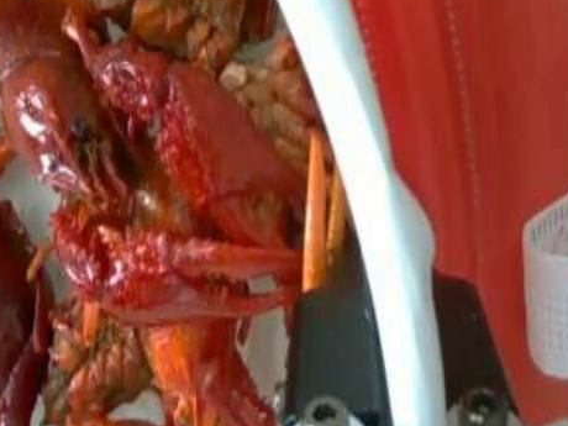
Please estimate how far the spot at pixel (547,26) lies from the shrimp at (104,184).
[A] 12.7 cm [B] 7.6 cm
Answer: A
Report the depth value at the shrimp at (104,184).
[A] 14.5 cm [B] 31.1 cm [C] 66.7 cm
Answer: A
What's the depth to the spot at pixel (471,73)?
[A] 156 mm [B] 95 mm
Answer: A
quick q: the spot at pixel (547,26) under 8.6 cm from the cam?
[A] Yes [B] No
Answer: B
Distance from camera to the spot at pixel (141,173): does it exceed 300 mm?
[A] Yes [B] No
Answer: B
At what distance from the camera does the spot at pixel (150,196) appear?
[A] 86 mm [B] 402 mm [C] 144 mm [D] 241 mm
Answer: C
